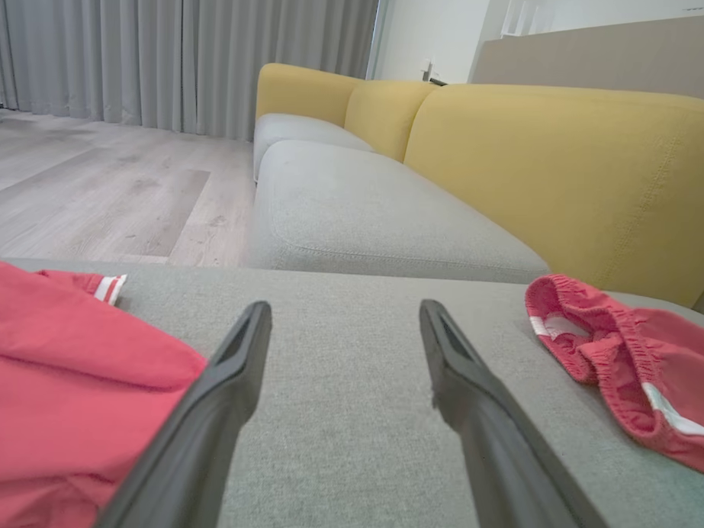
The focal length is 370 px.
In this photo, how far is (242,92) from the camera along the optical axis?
3.240 m

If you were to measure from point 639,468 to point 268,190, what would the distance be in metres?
0.801

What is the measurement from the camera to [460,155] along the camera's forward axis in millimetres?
1219

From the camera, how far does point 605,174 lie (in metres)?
0.717

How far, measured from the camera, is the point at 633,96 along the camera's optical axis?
73.3 centimetres

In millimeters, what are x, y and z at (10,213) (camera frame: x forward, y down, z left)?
(1217, -175, 1166)

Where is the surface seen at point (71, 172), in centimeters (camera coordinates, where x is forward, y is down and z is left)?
(171.7, -43.5, 132.2)

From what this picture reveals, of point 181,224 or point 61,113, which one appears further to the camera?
point 61,113

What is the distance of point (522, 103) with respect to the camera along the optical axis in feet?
3.272

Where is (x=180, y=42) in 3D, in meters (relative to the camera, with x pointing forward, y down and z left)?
(2.979, -1.768, 1.366)

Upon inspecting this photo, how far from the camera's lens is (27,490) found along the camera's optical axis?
5.17 inches

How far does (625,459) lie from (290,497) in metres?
0.212

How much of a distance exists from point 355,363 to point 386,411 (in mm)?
46

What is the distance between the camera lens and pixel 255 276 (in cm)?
37.6

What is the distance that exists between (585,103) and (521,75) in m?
0.768

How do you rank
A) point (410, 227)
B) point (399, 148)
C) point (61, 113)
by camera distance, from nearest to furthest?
point (410, 227) → point (399, 148) → point (61, 113)

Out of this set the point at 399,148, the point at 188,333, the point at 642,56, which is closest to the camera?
the point at 188,333

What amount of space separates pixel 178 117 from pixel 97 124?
0.617 meters

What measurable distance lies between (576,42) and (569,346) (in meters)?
1.311

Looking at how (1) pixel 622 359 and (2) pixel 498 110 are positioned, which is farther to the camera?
(2) pixel 498 110

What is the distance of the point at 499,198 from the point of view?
99.6 cm

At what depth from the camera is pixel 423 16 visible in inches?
91.04

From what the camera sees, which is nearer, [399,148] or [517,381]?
[517,381]
